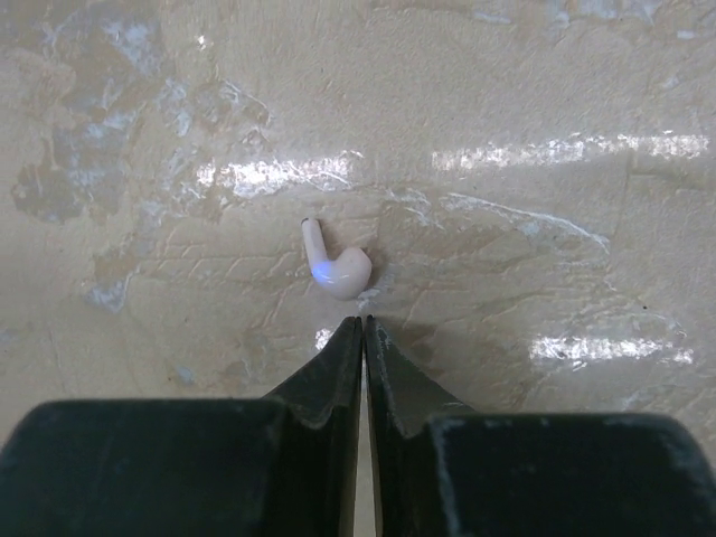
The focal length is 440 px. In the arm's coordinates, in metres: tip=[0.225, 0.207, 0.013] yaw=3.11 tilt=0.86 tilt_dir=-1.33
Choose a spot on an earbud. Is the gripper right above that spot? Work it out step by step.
Earbud: at (344, 276)
Spot straight below the gripper: (366, 326)
Offset right in the picture ≈ -0.006 m
Offset up in the picture ≈ 0.018 m
Picture right, in the arm's axes = (cos(yaw), sin(yaw)) = (cos(3.11), sin(3.11)) = (-1.000, 0.032)
Picture up, in the arm's axes = (-sin(yaw), cos(yaw)) = (-0.032, -1.000)
Move = offset right * picture right + offset up * picture up = -0.006 * (-1.000, 0.032) + 0.018 * (-0.032, -1.000) = (0.005, -0.018) m
Goal = tip + move = (0.225, 0.207) + (0.005, -0.018) = (0.230, 0.189) m
Length of the move = sqrt(0.005^2 + (-0.018)^2) = 0.019 m
Lined up (within 0.02 m)? 0.019 < 0.02, so yes
